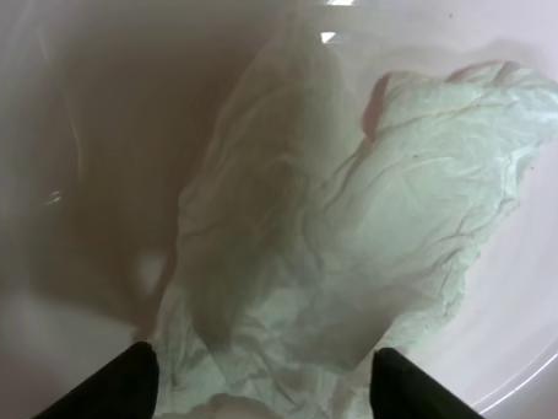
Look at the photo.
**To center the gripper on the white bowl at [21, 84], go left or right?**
left

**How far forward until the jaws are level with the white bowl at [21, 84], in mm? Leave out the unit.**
8

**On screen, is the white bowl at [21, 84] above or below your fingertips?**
above

